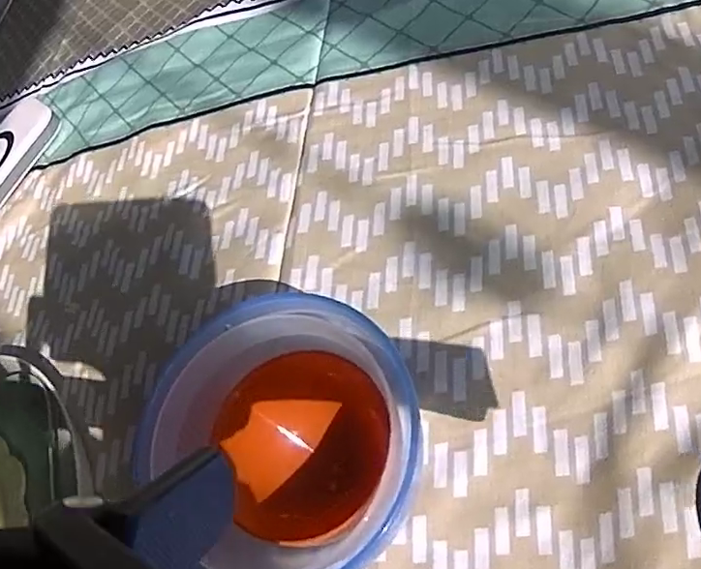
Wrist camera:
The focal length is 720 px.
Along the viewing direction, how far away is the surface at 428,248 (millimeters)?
294
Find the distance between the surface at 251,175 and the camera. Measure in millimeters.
356
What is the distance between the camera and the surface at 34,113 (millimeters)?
452
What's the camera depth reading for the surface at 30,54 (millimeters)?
535
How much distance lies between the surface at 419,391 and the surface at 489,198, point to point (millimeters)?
88
